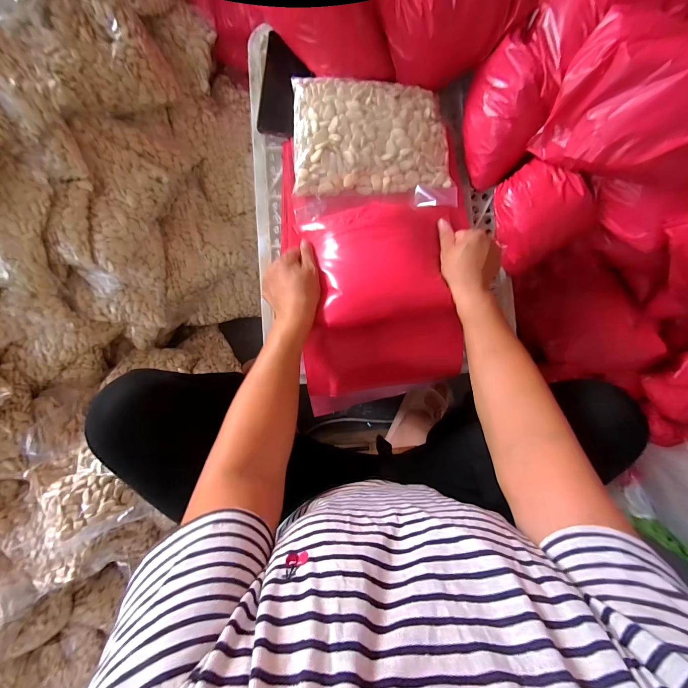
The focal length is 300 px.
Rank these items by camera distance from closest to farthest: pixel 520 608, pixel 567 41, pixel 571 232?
pixel 520 608, pixel 567 41, pixel 571 232

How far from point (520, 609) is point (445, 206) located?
45.1cm

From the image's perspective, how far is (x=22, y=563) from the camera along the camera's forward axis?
1.777 ft

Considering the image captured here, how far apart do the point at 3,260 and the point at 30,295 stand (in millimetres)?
63

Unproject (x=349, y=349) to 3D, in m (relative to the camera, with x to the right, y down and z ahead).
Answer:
(0.008, 0.009, 0.457)

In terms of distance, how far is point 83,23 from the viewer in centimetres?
51.5

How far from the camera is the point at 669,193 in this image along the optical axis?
1.301ft

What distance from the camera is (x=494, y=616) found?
18.7 cm

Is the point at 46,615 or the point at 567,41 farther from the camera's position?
the point at 46,615

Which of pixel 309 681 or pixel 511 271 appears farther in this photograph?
pixel 511 271

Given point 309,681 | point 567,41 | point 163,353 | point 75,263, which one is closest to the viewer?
point 309,681

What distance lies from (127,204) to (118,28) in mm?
289

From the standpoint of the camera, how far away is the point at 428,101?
1.521 ft

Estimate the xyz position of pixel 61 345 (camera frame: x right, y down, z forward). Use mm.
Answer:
(-523, 3, 563)

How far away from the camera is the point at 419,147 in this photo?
1.505 feet

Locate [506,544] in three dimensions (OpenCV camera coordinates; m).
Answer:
(0.125, 0.154, 0.234)

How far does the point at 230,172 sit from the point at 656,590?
2.811ft

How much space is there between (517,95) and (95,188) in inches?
27.31

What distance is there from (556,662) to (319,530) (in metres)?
0.16

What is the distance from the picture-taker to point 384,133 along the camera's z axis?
45.1 cm

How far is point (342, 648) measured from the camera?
169mm

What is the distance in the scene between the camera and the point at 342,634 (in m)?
0.17

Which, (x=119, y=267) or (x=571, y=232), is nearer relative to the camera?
(x=571, y=232)
